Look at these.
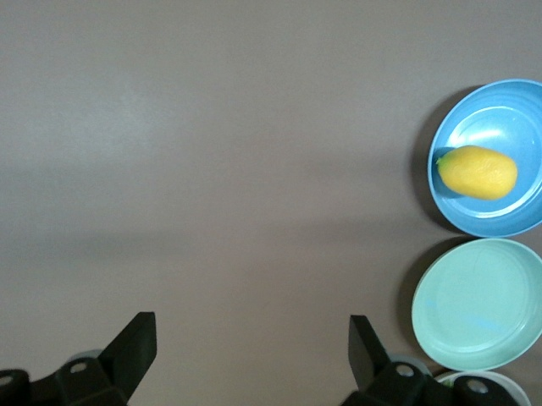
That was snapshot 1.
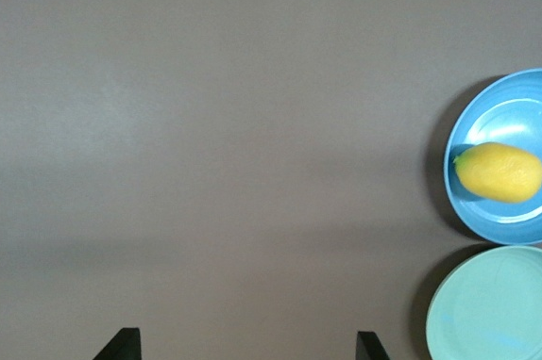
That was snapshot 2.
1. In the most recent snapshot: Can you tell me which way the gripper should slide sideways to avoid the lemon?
Left
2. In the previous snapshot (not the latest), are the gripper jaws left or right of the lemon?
Left
